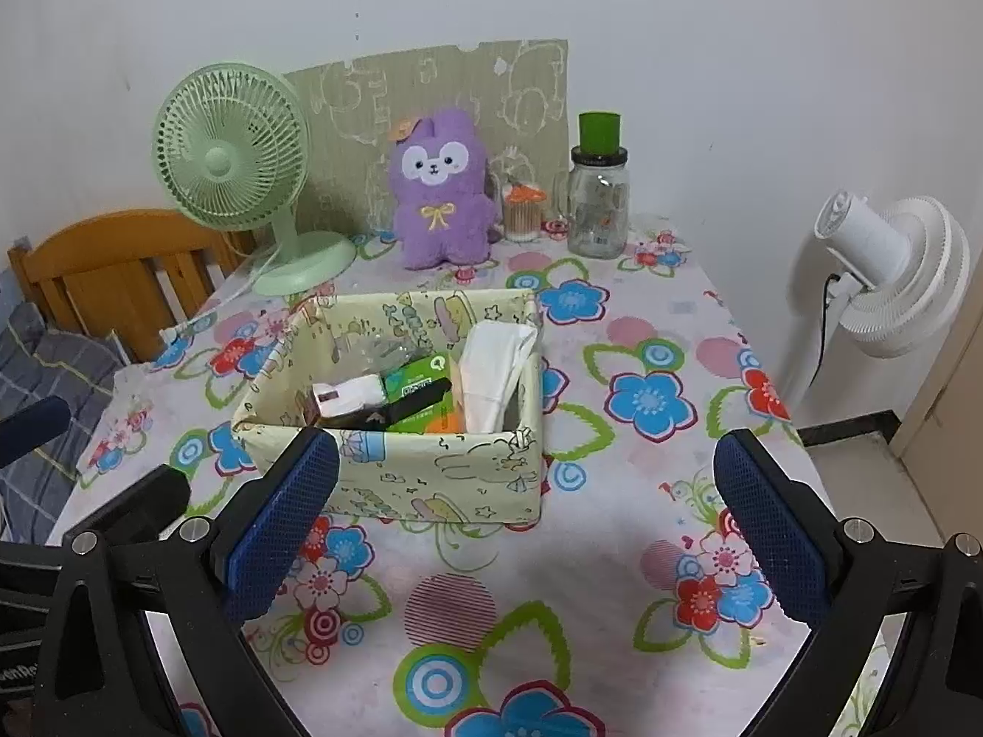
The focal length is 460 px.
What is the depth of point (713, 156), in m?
0.659
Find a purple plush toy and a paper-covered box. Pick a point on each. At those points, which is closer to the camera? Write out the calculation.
Purple plush toy: pixel (445, 192), depth: about 57.0 cm
Paper-covered box: pixel (441, 473), depth: about 24.7 cm
Depths: 24.7 < 57.0
Closer to the camera: paper-covered box
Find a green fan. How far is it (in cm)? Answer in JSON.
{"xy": [234, 167], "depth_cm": 42.5}
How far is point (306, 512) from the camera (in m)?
0.086
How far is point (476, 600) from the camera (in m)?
0.240
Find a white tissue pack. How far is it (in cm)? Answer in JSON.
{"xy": [496, 373], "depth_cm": 28.2}
